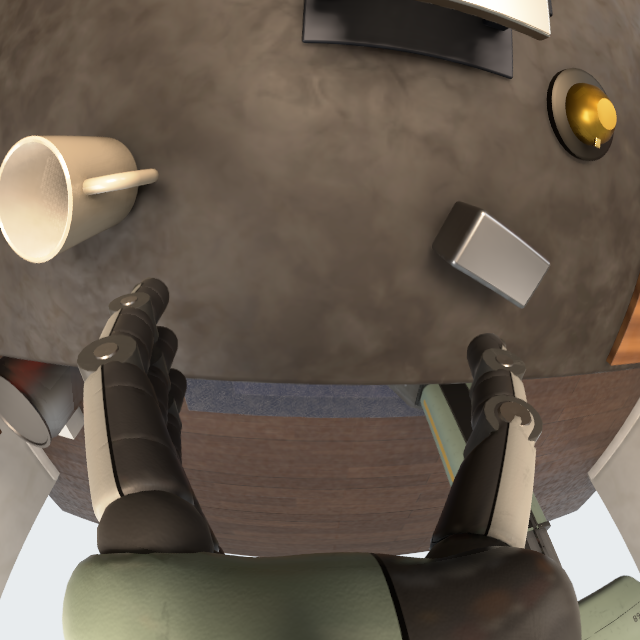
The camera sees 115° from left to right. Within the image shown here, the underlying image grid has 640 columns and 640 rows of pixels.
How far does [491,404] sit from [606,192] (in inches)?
13.12

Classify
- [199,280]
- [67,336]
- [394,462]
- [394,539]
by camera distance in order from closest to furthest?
[199,280]
[67,336]
[394,462]
[394,539]

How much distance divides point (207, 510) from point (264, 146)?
265.6 cm

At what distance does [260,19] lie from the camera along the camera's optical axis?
0.555 ft

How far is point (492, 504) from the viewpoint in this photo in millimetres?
56

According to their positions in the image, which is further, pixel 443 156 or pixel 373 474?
pixel 373 474

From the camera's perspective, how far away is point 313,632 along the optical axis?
20 millimetres

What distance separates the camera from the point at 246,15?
16.7 centimetres

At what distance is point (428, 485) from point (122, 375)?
237.2 centimetres

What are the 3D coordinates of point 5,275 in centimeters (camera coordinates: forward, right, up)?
(25.9, -39.4, 5.6)

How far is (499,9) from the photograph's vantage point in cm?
10.6

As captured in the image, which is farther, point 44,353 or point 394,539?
point 394,539

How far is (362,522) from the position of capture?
2.202m

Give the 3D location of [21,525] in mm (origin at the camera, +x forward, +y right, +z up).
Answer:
(1412, -2481, -1708)

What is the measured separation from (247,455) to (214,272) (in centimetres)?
174.4

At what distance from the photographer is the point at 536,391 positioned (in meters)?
1.582

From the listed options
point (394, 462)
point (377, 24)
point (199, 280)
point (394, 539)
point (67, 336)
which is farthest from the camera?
point (394, 539)

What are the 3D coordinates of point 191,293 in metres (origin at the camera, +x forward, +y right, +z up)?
(0.280, -0.119, 0.025)

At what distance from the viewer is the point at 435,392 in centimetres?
111.6

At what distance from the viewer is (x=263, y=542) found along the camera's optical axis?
7.886 ft

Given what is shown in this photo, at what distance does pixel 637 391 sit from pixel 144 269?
10.636ft

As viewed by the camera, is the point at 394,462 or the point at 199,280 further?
the point at 394,462

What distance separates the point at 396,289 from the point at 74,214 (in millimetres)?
261
